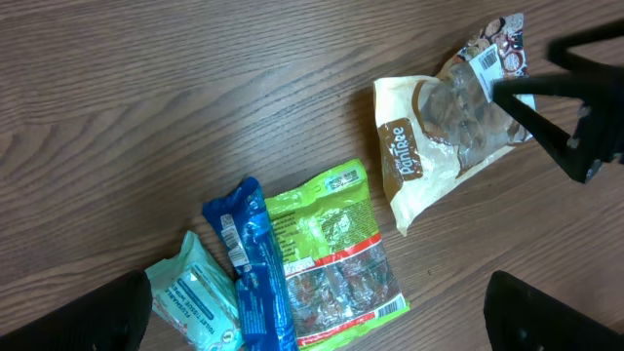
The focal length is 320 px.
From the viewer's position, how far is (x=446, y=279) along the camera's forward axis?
386 mm

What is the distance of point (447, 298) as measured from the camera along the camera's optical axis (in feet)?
1.278

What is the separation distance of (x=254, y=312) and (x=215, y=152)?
0.511ft

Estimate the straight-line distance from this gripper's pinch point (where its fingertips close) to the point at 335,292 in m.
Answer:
0.248

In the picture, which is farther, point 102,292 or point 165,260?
point 165,260

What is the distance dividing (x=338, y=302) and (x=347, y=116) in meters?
0.194

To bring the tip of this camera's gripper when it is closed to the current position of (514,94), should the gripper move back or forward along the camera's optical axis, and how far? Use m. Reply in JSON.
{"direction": "forward", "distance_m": 0.100}

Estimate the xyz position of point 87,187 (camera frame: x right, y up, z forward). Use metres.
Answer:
(-0.205, -0.010, 0.285)

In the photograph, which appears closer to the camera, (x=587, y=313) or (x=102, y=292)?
(x=102, y=292)

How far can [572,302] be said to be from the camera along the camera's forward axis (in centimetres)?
43.9

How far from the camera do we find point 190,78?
0.966ft

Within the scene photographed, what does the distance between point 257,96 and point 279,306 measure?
20.0 cm

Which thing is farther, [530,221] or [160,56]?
[530,221]

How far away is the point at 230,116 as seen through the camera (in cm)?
30.6

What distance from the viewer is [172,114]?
11.58 inches

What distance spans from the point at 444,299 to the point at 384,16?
1.105 ft

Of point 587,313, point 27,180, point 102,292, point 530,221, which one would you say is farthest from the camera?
point 587,313

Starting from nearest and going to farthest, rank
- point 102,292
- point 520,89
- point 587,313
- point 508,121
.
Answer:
point 102,292 < point 520,89 < point 508,121 < point 587,313

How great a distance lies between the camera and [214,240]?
0.317 m

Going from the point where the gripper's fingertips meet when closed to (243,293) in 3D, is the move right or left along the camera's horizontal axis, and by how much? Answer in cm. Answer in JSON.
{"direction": "left", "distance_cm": 6.4}

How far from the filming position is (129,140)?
0.289 meters

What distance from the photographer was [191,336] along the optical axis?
281mm

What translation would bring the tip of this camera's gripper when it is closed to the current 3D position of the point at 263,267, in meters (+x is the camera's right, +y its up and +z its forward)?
(-0.043, -0.047, 0.186)

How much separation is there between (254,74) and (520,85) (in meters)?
0.221

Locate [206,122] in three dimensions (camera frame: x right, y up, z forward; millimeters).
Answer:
(-102, 52, 302)

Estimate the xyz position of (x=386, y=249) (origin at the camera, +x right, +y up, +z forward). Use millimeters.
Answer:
(84, -83, 362)

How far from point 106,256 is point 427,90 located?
34.9cm
